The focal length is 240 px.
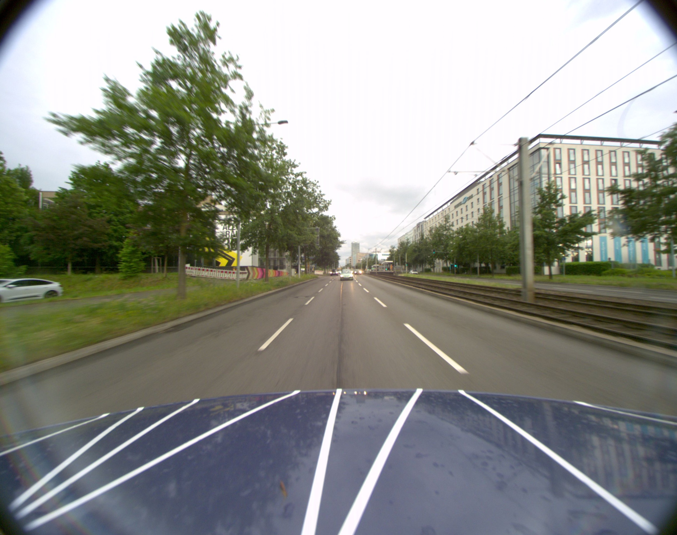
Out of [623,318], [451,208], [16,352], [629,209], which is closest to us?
[16,352]

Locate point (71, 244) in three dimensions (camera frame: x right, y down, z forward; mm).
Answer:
(-22896, -2170, 20319)

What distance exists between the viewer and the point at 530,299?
34.1 feet

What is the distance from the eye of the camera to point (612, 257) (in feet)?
145

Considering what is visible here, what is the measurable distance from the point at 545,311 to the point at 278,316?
956 cm

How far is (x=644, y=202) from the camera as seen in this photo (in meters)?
18.6

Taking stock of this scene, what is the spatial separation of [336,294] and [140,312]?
10.3 metres

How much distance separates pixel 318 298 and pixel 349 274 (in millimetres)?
19472

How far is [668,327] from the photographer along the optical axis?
642 cm

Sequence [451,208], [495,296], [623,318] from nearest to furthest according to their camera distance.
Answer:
1. [623,318]
2. [495,296]
3. [451,208]

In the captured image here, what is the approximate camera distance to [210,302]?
394 inches

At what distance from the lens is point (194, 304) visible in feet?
29.2

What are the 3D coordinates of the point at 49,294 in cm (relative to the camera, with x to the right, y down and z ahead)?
(-1932, 162, 1583)

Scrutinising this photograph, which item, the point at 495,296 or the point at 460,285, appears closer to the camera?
the point at 495,296

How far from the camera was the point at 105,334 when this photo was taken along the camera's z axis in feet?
17.8

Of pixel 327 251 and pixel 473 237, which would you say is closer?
pixel 473 237

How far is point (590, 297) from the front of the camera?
1229 cm

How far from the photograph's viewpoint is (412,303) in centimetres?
1074

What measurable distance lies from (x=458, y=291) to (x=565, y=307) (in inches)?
268

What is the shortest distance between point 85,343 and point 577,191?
2546 inches

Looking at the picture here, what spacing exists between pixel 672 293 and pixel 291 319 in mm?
25661

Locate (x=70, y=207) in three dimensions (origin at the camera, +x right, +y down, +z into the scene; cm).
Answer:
(-2315, -540, 2043)

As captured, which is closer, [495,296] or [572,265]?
[495,296]
